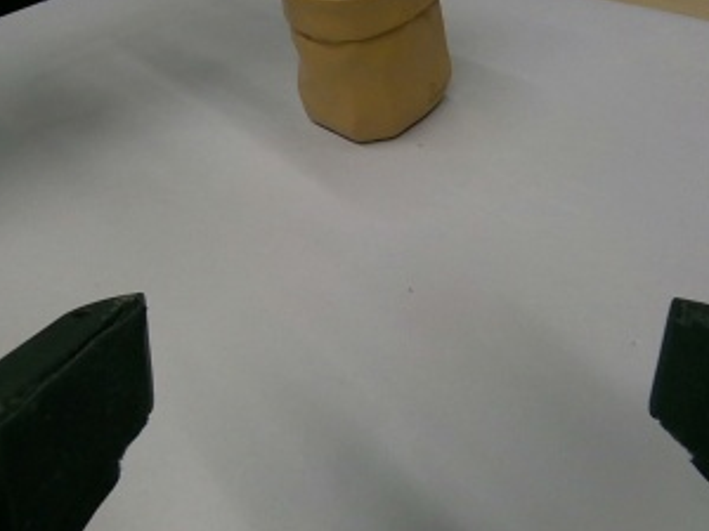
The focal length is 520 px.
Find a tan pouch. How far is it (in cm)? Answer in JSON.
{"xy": [369, 34], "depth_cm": 23.3}
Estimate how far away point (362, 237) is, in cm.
23.3
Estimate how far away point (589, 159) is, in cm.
24.6
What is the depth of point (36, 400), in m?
0.061
